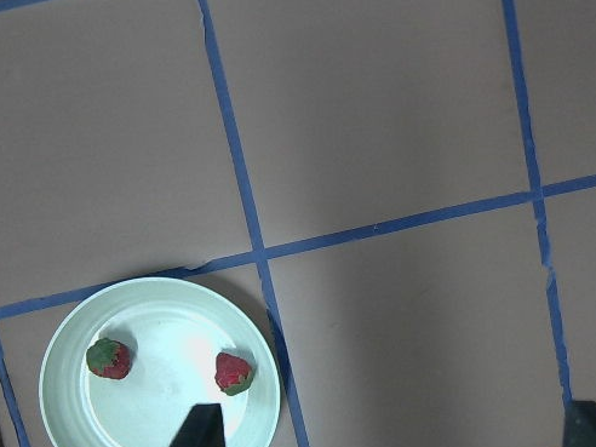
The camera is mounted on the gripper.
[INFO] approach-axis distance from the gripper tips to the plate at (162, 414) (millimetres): 304
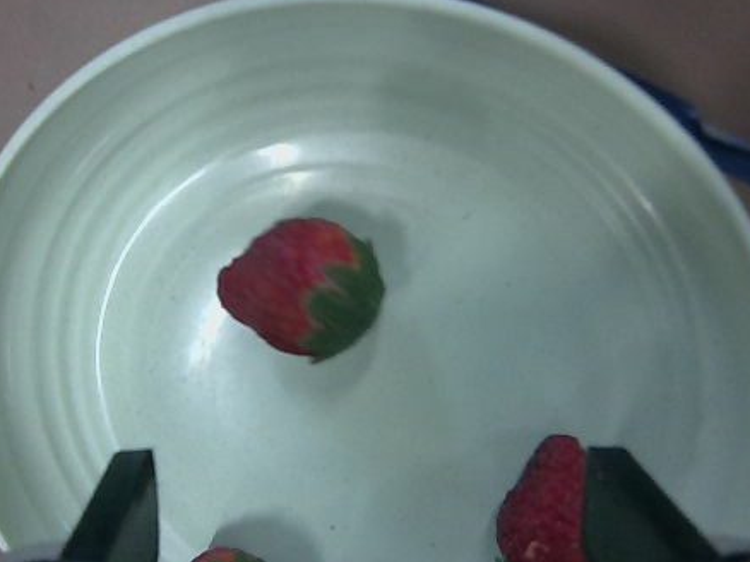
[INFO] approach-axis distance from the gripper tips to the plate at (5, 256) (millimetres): 43
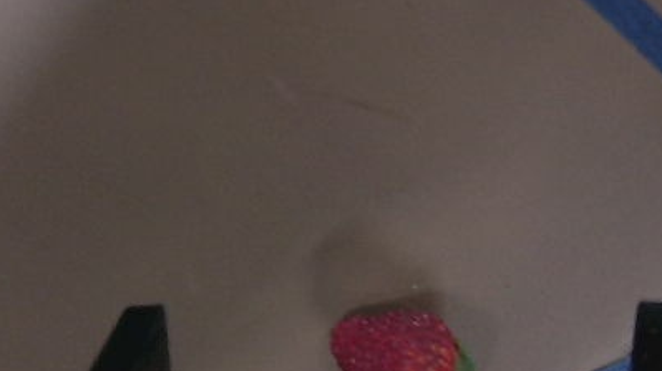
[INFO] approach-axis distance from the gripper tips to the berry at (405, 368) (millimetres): 34
